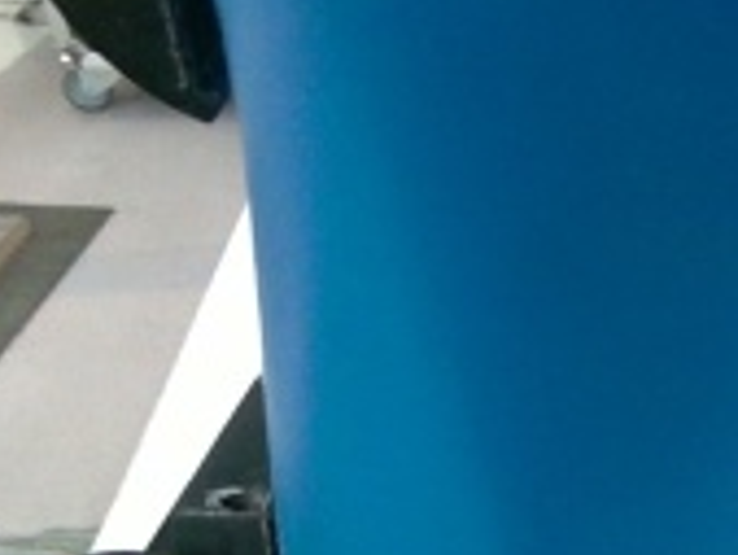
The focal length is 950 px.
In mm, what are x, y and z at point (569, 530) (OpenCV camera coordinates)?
(11, 14, 49)

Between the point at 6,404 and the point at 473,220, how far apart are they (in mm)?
1476

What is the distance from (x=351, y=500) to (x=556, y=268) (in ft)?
0.068

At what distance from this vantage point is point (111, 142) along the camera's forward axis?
213.9cm

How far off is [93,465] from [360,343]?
1.316 meters

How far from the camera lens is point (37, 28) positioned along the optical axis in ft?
9.183

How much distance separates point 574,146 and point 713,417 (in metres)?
0.015

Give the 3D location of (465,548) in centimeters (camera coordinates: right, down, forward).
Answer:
(0.5, 1.5, 5.2)

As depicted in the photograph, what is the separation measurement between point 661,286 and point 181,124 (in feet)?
7.251

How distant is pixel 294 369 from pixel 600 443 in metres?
0.019

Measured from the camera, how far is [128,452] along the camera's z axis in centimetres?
130.8

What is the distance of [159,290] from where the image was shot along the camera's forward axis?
1.632 meters

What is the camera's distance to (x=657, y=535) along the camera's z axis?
0.158ft

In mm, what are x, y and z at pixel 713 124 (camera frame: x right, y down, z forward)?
(14, -6, 39)

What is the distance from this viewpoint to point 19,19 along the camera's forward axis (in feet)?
9.365

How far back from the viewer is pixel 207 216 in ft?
6.023

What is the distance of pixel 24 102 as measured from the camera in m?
2.367

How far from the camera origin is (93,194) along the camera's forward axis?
193.9 centimetres
